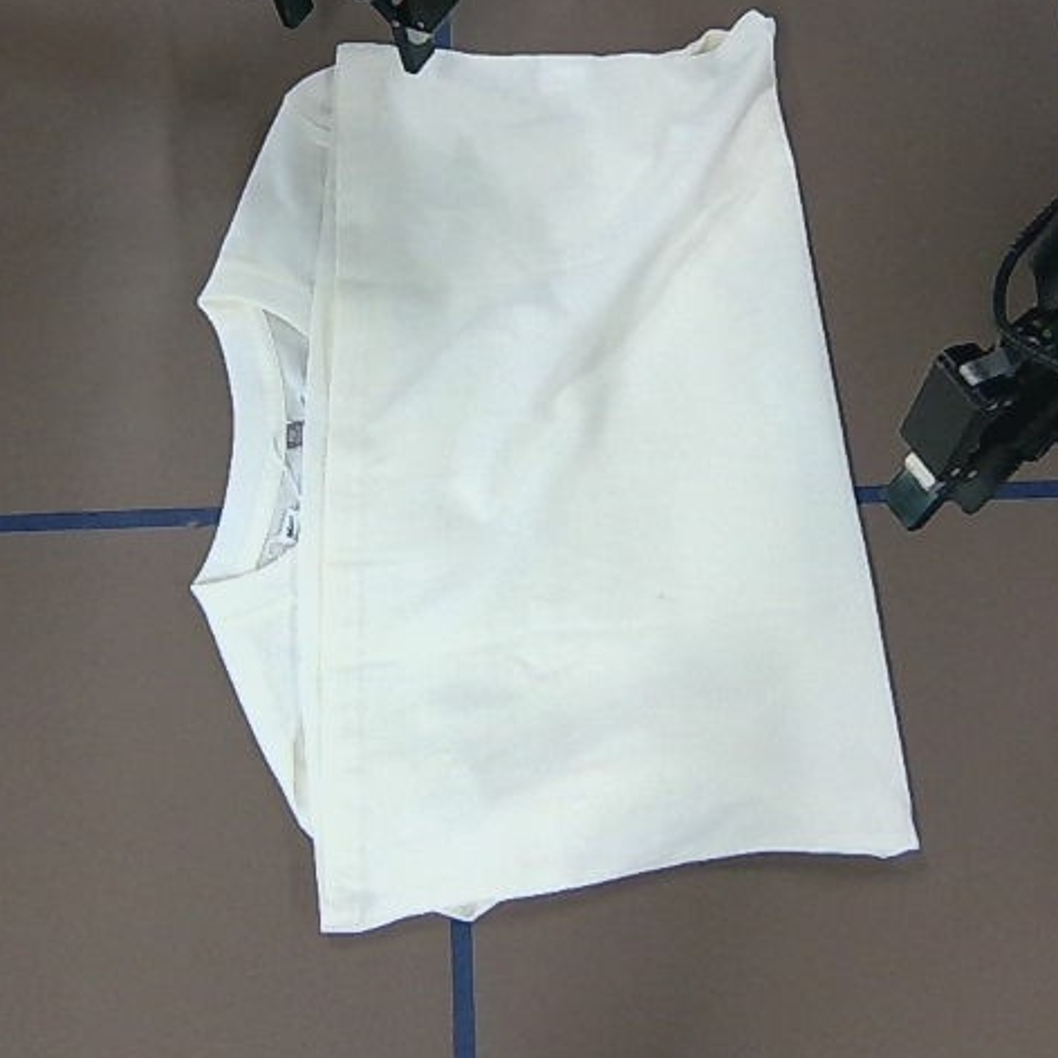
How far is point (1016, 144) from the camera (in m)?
0.953
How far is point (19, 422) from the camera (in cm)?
84.5
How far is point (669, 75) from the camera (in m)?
0.928
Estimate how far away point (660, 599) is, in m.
0.810
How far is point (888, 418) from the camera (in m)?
0.873
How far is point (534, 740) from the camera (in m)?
0.774
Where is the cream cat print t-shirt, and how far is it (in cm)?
(541, 552), 81.5 cm
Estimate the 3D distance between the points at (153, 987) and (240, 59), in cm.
52.1
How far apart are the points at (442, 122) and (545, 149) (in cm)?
6.6
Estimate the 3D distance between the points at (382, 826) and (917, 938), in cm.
26.7
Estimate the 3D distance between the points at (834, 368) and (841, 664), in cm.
17.2
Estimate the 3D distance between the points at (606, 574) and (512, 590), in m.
0.050
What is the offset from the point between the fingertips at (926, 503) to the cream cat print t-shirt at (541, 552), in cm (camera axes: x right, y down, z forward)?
-17.0, 4.3, 13.7
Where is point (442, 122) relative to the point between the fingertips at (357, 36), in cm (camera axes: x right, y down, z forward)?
4.7, 4.6, 2.7
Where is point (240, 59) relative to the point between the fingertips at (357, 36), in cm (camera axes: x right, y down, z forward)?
-7.9, 0.4, 5.7
